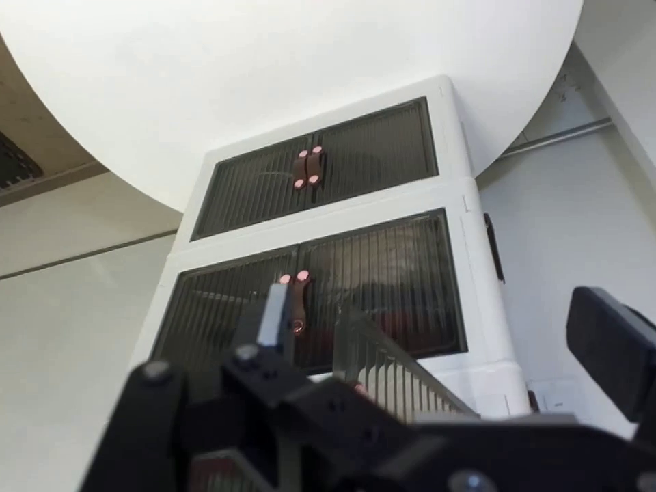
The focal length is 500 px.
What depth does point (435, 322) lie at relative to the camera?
0.498 m

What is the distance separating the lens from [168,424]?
0.092 meters

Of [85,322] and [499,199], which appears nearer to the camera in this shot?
[499,199]

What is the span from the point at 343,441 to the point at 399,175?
614 mm

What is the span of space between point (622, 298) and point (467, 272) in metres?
0.353

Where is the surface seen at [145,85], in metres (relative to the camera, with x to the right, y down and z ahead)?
(-0.306, -0.270, 0.846)

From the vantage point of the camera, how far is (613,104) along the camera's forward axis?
0.844 metres

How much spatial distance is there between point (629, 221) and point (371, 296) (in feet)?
1.679

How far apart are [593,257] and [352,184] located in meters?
0.406

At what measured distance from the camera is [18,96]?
1.690 meters

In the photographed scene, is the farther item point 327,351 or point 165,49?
point 165,49

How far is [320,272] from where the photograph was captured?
0.605 metres

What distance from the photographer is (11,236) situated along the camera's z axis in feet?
5.580

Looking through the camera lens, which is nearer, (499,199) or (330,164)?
(330,164)

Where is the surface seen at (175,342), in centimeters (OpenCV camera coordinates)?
(-19.2, 12.2, 63.2)

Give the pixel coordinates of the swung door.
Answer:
[398, 378]

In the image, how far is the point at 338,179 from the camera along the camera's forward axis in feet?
2.376

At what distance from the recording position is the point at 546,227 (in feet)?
2.816
